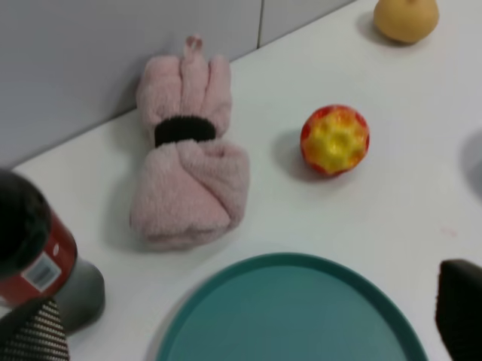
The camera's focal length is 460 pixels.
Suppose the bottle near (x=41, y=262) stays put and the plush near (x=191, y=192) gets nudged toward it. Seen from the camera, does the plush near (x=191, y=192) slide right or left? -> left
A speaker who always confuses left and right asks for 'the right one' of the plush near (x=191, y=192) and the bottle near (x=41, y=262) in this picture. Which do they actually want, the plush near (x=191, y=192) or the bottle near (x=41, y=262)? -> the bottle
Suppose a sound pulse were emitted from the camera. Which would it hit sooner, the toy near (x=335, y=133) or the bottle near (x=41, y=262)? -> the bottle
